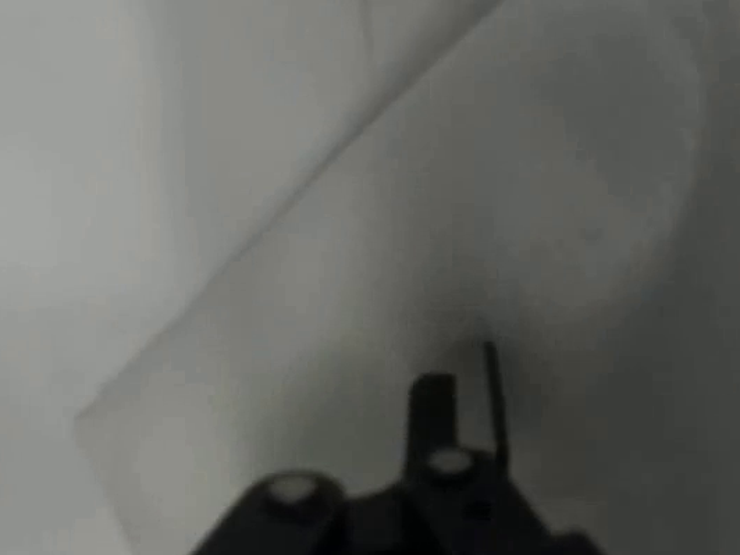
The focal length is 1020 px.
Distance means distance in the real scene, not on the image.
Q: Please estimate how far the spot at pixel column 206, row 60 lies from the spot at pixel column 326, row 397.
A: About 65 millimeters.
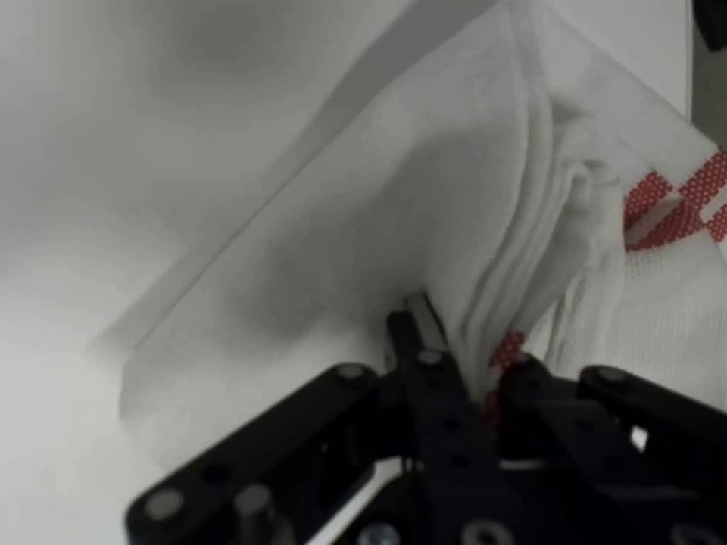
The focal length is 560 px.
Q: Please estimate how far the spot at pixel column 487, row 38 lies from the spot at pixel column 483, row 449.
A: About 117 millimeters.
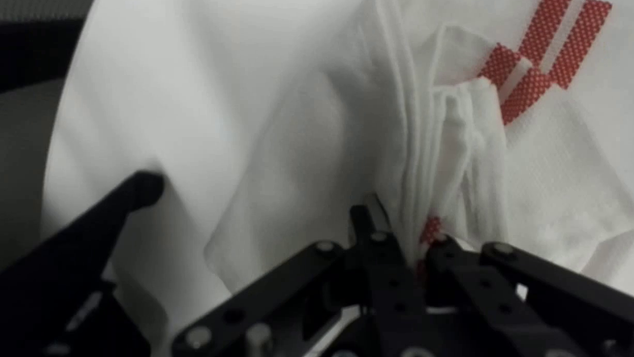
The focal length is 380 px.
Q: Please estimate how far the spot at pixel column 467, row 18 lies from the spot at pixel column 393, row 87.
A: About 48 millimeters.
